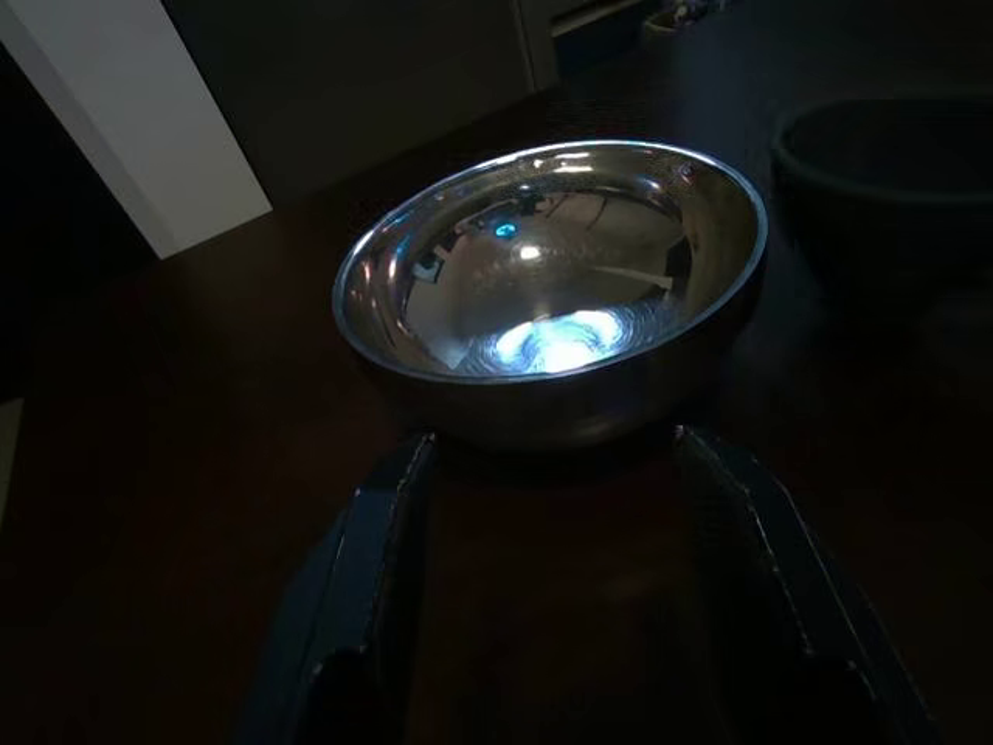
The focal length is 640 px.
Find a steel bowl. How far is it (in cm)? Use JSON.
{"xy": [550, 295], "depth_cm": 29.0}
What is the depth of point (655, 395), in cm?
20.0
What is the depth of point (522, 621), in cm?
20.0
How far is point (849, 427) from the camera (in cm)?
22.5
